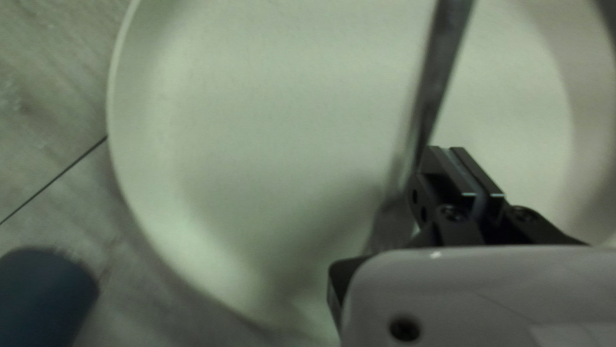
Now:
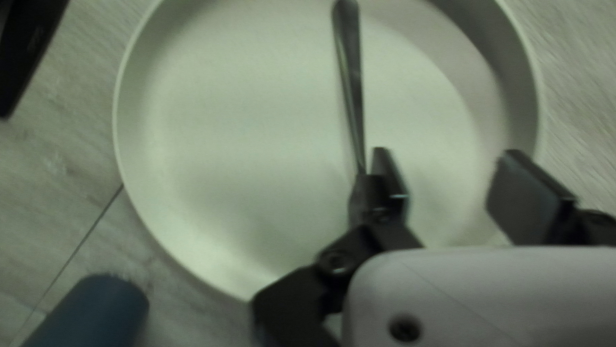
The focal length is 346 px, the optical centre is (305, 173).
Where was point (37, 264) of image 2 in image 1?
out of view
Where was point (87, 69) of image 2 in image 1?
out of view
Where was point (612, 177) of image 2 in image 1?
out of view
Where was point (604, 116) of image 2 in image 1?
out of view
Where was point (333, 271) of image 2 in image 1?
on the gripper
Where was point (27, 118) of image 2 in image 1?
out of view
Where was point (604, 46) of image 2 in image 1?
out of view
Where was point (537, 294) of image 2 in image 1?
on the gripper
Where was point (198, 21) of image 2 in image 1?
out of view
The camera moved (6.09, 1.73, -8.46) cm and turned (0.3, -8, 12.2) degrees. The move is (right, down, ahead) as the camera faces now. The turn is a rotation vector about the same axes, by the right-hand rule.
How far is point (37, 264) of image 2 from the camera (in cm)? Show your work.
In image 1: out of view, so can't triangulate
Depth ~ 31.2 cm
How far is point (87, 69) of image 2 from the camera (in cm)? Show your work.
In image 1: out of view, so can't triangulate
Depth ~ 22.2 cm
